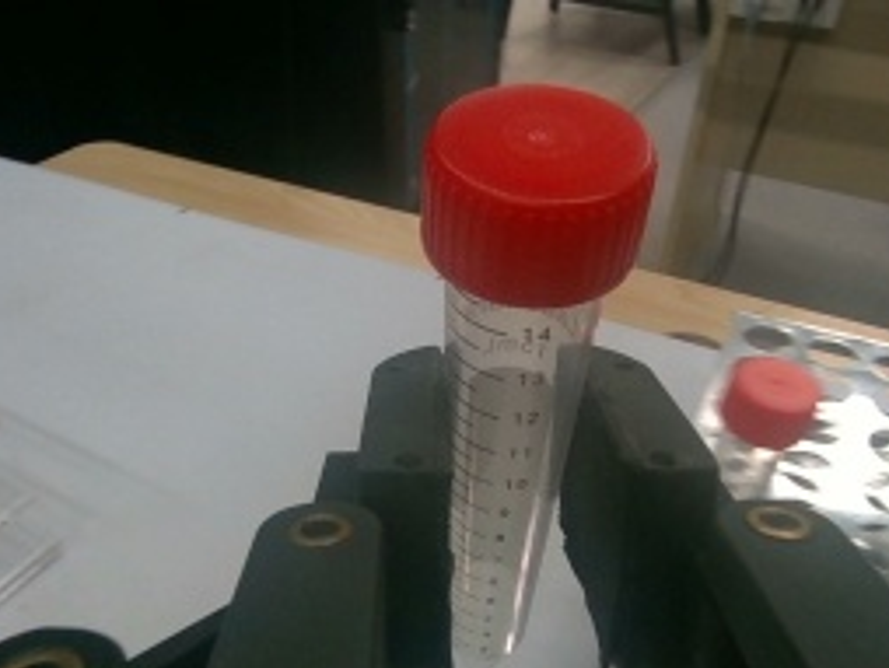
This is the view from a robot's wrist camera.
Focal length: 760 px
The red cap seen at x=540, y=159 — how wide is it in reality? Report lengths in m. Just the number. 0.019
